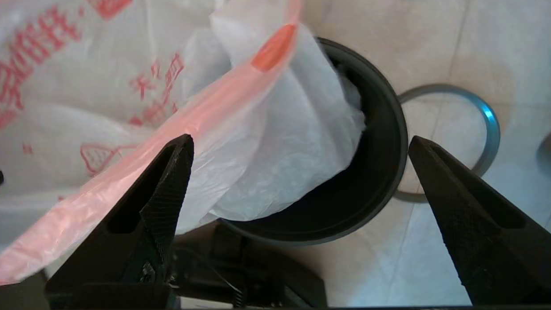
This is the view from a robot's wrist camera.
Depth reading at point (x=515, y=110) in cm? Reply in plain English.
The distance from the camera to point (x=515, y=110) comes out to 55.0 centimetres.

What's the as-the-crow-flies distance from point (x=494, y=119) to point (x=515, y=110) in cm? Reply in plain English.
In the real scene, point (x=494, y=119) and point (x=515, y=110) are separated by 4.4 centimetres, point to point.

What depth would a depth sensor at the camera report for point (x=494, y=119) in cm? Reply in plain English.
Along the camera's viewing axis, point (x=494, y=119) is 55.2 centimetres out.

Where along the depth axis is point (x=94, y=83), counting from the camera in cm? Reply in plain English.
In this image, the depth of point (x=94, y=83) is roughly 52.6 centimetres.

